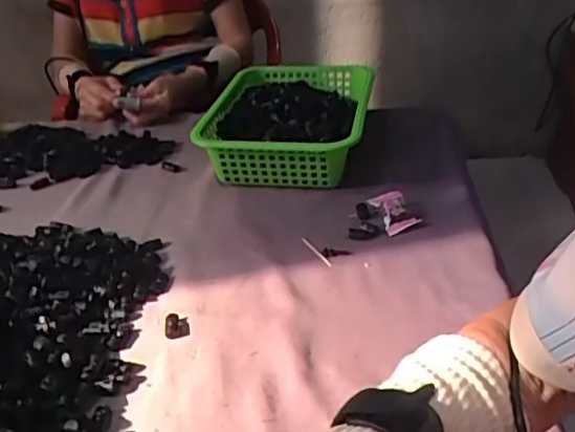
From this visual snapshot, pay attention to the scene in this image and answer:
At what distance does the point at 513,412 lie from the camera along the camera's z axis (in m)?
0.301

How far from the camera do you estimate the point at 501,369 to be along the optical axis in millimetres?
312

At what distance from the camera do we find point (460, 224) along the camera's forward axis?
69.5 centimetres

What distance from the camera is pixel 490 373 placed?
12.12 inches

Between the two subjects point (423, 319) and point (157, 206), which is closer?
point (423, 319)

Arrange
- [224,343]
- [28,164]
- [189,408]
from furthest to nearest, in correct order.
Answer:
[28,164]
[224,343]
[189,408]

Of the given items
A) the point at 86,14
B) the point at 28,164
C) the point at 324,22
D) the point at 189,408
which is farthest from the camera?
the point at 324,22

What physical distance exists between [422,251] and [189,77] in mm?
556

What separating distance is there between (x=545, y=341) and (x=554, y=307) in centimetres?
1.8

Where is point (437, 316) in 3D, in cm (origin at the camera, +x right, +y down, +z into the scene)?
(14.5, 9.7, 56.8)

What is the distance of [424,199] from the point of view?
0.743 metres

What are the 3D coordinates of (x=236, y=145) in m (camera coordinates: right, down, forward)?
(-0.063, -0.087, 0.726)

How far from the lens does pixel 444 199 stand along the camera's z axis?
2.459 ft

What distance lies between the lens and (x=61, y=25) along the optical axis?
1.182 metres

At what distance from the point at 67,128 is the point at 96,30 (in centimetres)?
27.0

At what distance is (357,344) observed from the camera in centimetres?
53.8

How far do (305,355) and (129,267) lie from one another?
21.7 centimetres

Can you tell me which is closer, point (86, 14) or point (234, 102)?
point (234, 102)

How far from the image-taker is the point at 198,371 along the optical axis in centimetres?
52.3

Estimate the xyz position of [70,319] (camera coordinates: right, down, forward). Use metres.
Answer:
(-0.205, 0.098, 0.556)

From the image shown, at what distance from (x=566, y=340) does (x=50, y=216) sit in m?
0.639

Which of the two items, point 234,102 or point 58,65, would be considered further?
point 58,65

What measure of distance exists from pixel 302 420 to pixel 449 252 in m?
0.278
